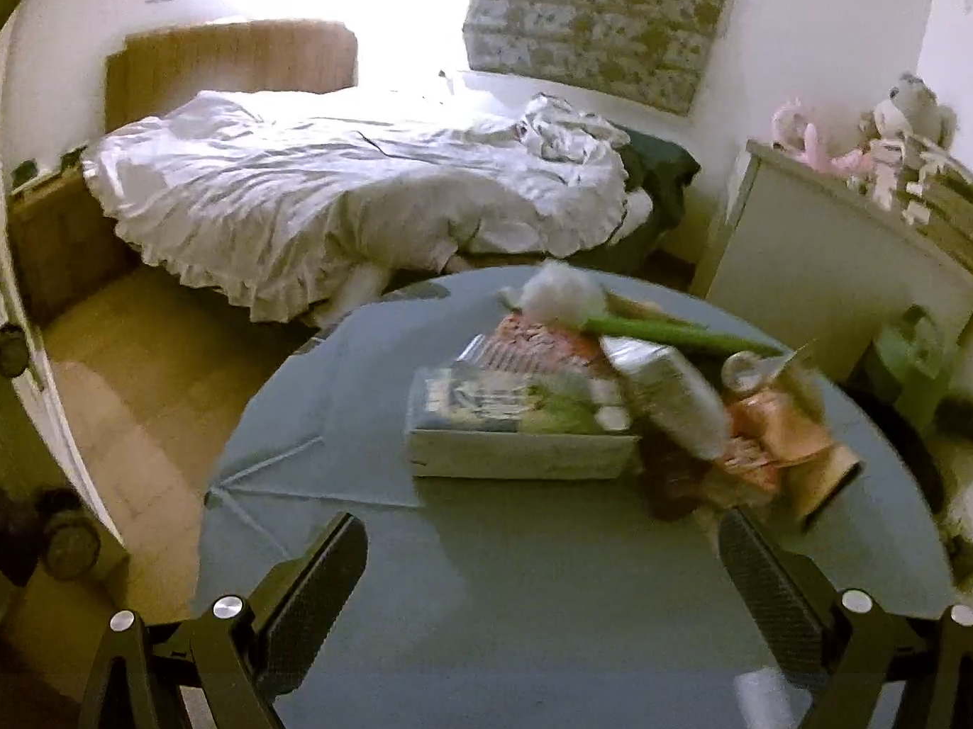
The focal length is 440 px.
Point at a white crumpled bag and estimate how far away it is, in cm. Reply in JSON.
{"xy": [671, 394], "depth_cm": 21.5}
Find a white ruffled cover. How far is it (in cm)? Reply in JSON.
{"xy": [355, 189], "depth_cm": 52.7}
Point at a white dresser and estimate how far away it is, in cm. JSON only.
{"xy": [837, 260], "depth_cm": 66.8}
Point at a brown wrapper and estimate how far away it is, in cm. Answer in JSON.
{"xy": [681, 479], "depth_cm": 23.8}
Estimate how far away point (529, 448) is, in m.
0.216
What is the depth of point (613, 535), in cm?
22.8
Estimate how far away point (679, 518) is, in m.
0.245
